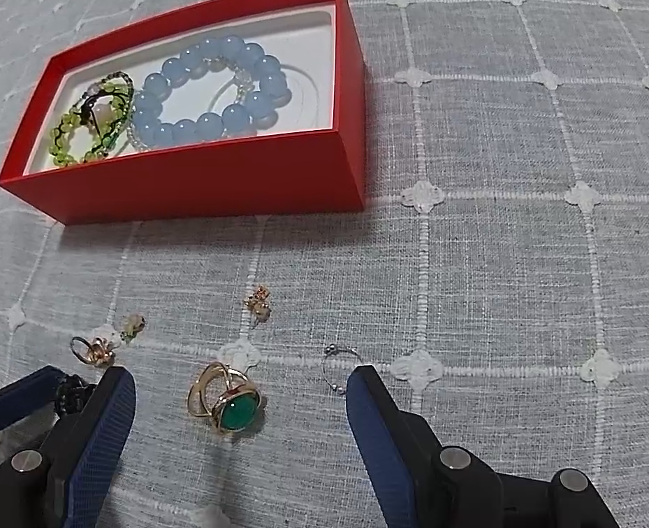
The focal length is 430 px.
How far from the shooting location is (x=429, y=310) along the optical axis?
0.158 m

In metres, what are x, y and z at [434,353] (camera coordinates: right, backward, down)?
(0.041, -0.151, 0.032)

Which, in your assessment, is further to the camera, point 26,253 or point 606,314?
point 26,253

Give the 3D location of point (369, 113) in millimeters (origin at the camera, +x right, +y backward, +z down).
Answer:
(23, -199, -72)

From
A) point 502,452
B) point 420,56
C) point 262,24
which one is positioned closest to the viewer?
point 502,452

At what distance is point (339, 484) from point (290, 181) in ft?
0.375

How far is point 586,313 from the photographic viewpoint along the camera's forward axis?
14.2 centimetres

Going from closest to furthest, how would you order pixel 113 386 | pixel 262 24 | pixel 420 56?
1. pixel 113 386
2. pixel 262 24
3. pixel 420 56

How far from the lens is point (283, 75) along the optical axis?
0.564 feet

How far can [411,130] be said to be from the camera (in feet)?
0.622

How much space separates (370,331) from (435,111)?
0.107m

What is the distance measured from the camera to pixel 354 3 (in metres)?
0.233

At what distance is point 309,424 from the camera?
0.152m

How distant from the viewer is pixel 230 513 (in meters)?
0.143

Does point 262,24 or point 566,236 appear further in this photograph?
point 262,24

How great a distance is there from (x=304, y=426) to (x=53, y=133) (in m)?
0.198

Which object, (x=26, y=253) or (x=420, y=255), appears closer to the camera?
(x=420, y=255)

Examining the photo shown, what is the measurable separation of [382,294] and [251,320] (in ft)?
0.179

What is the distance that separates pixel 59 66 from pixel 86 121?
0.062 meters

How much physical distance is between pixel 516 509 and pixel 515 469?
0.070 m

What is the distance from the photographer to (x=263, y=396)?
0.160 metres

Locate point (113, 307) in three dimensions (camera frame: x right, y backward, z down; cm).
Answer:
(-10.2, -19.1, 2.2)

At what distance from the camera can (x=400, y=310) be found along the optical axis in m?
0.160
